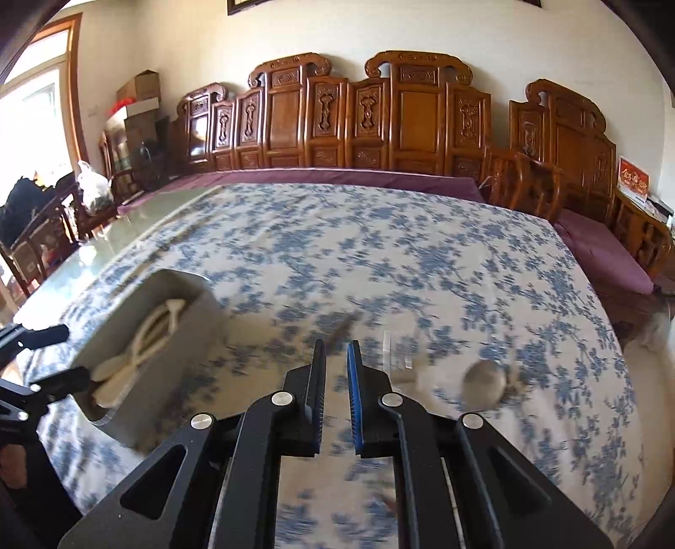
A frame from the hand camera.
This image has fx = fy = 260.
Seen from the camera, the point at [419, 124] lies at a depth of 39 inches.
Straight-line distance, the tray at [190, 333] to the metal spoon at [485, 384]: 11 inches.
Of the metal spoon at [485, 384] and the tray at [190, 333], the more distant from the viewpoint is the tray.
From the viewpoint of this photo, the point at [227, 243] is 17 inches away.
The camera is separated from the point at [380, 190] by 24 inches.
The camera is separated from the point at [144, 179] by 53 inches.
